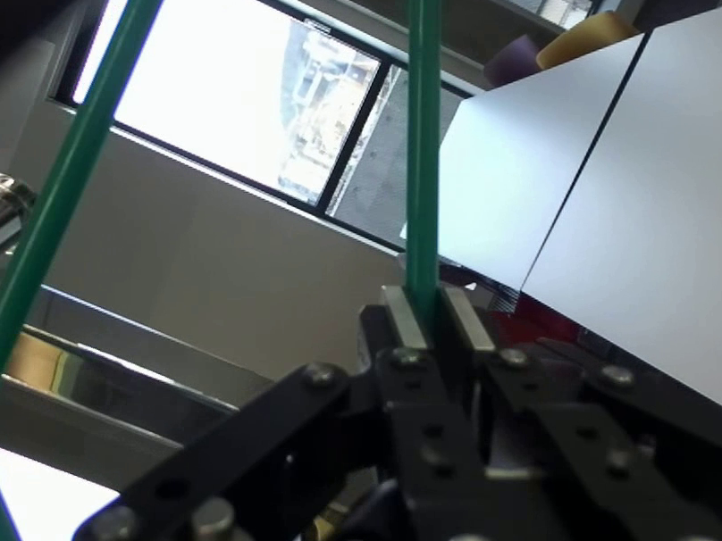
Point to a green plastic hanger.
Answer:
(423, 130)

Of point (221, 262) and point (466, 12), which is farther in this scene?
point (221, 262)

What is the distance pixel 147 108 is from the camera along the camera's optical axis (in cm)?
345.0

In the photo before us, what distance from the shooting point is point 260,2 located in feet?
11.178

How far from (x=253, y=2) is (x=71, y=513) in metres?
3.366

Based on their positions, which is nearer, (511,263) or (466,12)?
(511,263)

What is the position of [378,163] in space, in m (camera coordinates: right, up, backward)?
(0.098, 0.639, -3.660)

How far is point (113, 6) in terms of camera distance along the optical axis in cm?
332.0

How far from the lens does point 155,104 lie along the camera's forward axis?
3452 millimetres

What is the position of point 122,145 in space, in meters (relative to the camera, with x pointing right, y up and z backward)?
(-1.328, 0.701, -3.286)

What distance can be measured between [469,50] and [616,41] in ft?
4.800

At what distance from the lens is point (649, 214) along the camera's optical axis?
133.0 centimetres

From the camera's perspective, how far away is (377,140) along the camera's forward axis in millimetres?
3635

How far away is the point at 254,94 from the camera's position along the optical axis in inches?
138.26

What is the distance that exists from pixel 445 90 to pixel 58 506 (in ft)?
11.620

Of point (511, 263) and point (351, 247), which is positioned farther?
point (351, 247)

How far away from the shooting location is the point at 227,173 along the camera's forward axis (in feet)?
11.508

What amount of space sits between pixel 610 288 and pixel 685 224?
7.93 inches
